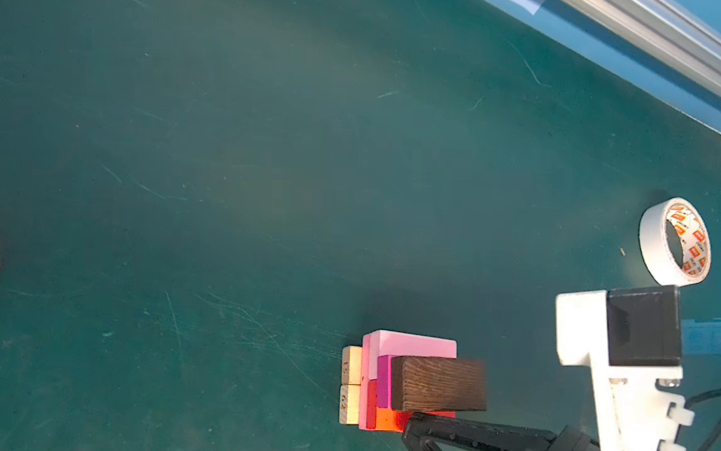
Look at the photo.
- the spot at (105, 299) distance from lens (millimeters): 241
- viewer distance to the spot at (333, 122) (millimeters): 346
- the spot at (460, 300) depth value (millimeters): 348
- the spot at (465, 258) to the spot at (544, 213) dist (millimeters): 114
